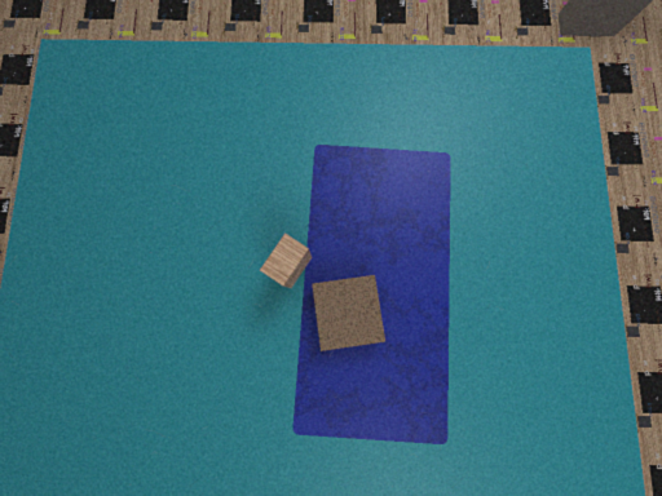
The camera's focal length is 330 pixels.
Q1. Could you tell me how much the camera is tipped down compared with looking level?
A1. 81 degrees

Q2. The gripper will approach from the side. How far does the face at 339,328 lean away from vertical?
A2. 90 degrees

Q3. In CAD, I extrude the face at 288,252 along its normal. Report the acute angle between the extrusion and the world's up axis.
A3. 0 degrees

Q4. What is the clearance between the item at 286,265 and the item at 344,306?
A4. 0.03 metres

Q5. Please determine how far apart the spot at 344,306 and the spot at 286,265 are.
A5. 0.11 metres

